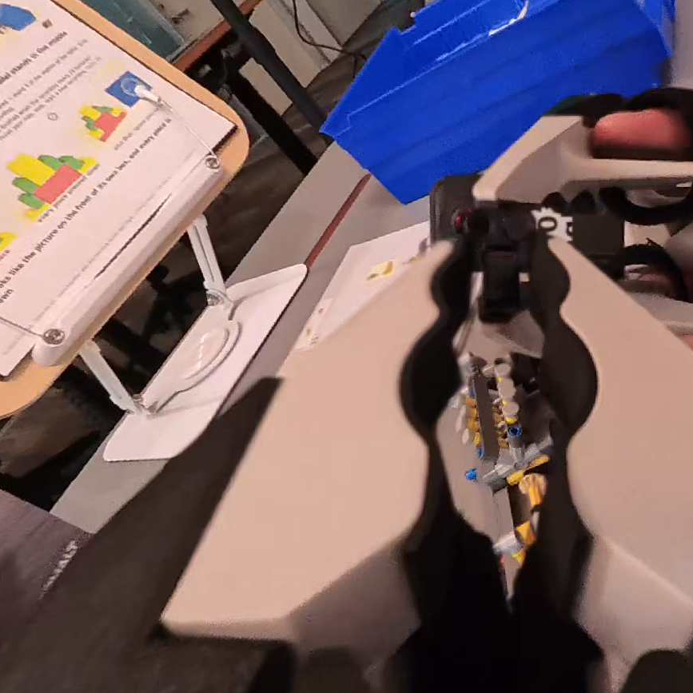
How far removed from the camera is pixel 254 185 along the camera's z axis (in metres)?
4.162

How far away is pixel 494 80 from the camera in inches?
18.88

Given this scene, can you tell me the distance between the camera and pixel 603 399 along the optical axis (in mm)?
85

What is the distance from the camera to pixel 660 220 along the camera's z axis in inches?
7.33

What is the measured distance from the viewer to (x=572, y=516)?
0.071m

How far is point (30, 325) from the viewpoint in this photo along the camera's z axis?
20.38 inches

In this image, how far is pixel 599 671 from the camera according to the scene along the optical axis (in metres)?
0.214

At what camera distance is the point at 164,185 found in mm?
581

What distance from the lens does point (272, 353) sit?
1.957 feet
